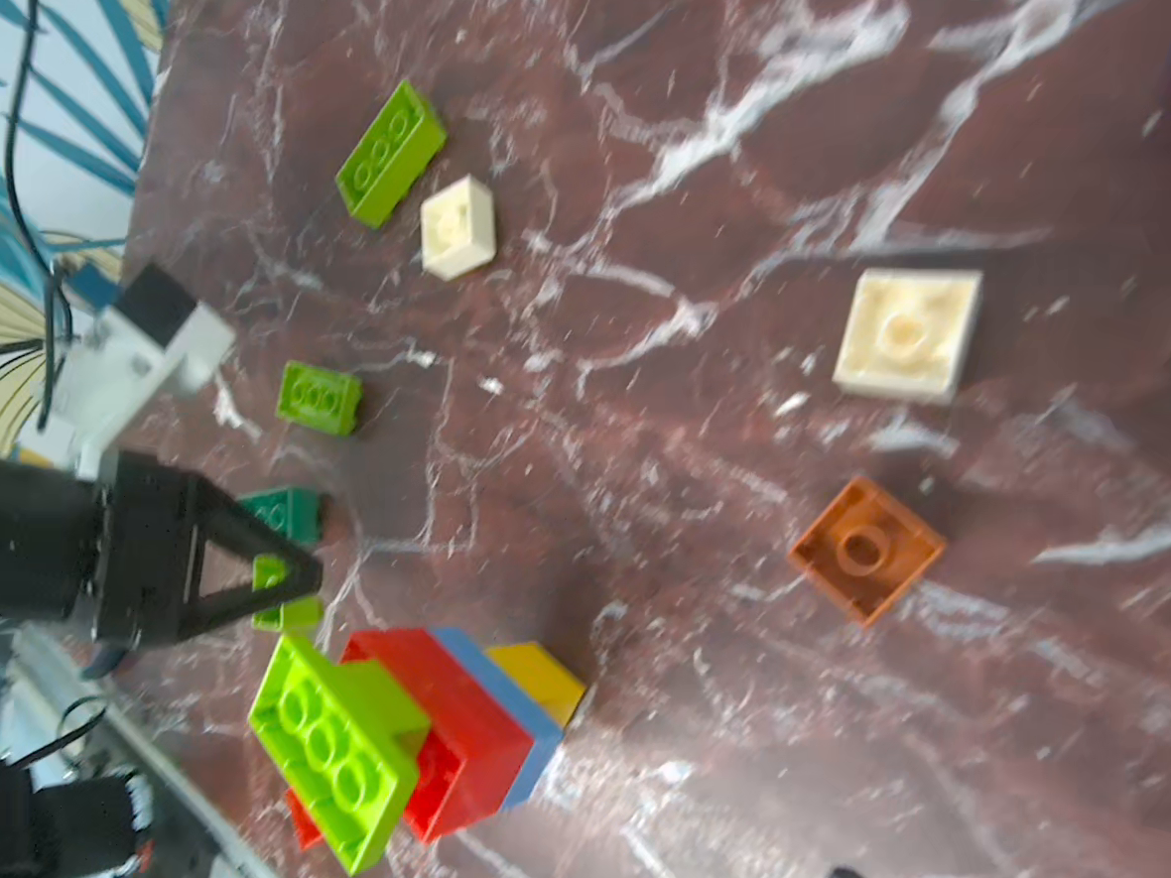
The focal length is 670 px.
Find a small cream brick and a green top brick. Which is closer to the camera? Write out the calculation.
Small cream brick: pixel (913, 311), depth ≈ 20.6 cm
Green top brick: pixel (397, 149), depth ≈ 36.9 cm
Depths: 20.6 < 36.9
Closer to the camera: small cream brick
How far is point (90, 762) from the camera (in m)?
0.555
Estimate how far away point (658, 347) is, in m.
0.283
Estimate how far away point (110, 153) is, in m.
0.665
